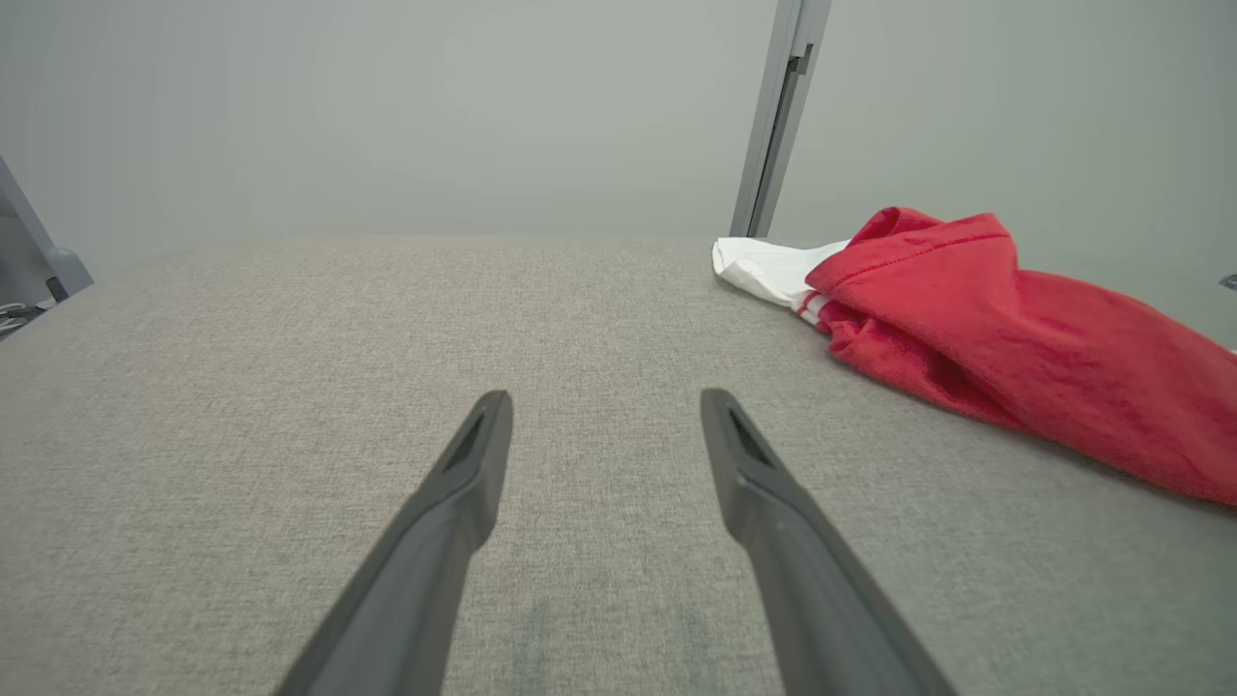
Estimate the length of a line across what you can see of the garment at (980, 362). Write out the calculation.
Actual span ≈ 7.7 cm
Edge pixels: (959, 414), (1020, 269)
Apparent span = √((1020 − 959)² + (414 − 269)²) = 157 px
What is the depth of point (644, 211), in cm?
68.5
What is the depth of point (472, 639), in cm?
14.4
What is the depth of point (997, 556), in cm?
17.3
